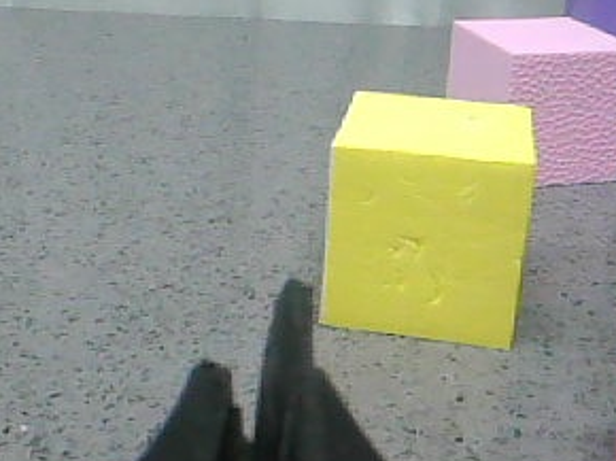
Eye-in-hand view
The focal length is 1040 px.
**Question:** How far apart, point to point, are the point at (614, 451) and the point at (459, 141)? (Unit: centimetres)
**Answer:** Close to 9.9 centimetres.

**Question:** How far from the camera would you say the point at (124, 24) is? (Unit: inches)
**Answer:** Roughly 28.2 inches.

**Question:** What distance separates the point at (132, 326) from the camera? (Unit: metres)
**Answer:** Somewhere near 0.328 metres.

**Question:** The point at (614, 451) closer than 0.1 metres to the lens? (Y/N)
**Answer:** N

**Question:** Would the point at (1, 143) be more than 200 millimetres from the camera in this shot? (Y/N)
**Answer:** Y

